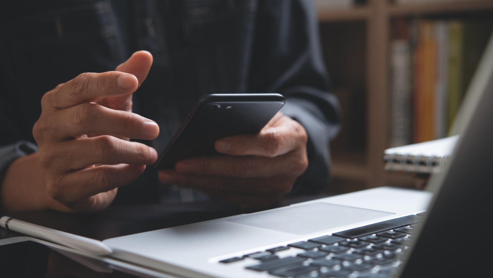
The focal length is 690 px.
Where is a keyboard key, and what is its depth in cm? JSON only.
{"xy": [378, 227], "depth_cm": 50.1}
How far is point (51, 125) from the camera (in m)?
0.568
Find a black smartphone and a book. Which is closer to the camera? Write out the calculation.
Black smartphone: pixel (219, 123), depth ≈ 55.5 cm
Book: pixel (401, 85), depth ≈ 121.4 cm
Compare the depths: 55.5 < 121.4
Closer: black smartphone
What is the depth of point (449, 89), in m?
1.156
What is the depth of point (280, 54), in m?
0.954
